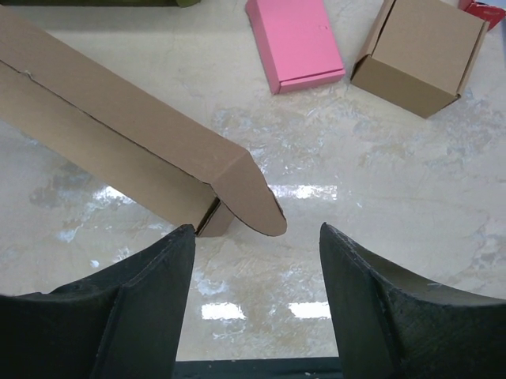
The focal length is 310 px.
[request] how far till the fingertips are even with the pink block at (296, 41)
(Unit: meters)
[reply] 0.298 m
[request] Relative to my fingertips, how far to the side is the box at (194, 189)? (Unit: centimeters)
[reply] 3.8 cm left
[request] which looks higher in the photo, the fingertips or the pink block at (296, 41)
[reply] the pink block at (296, 41)
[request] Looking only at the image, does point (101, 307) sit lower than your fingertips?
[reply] yes
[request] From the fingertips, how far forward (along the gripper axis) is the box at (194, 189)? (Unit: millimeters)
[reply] 41 mm
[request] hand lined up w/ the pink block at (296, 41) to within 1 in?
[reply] no
